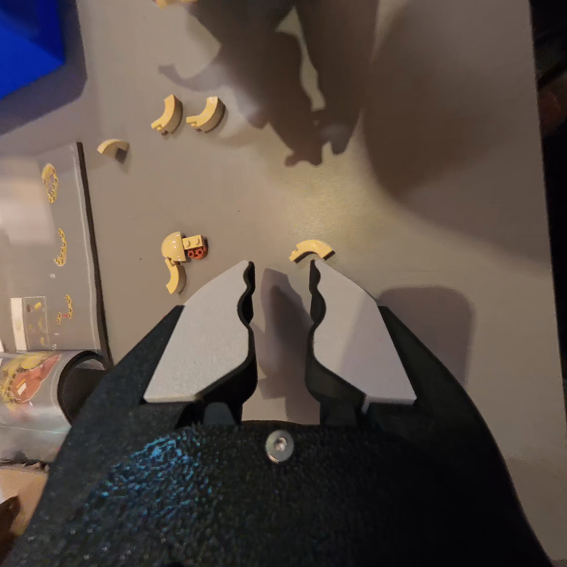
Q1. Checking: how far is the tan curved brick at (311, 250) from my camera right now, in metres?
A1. about 0.148 m

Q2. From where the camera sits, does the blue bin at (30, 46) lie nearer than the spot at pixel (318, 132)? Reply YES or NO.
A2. NO

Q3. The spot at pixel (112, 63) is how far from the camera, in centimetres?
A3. about 18.5 cm

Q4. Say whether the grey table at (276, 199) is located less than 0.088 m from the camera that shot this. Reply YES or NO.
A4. NO

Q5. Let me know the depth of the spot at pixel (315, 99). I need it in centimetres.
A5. about 14.3 cm

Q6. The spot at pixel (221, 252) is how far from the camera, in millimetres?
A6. about 171 mm

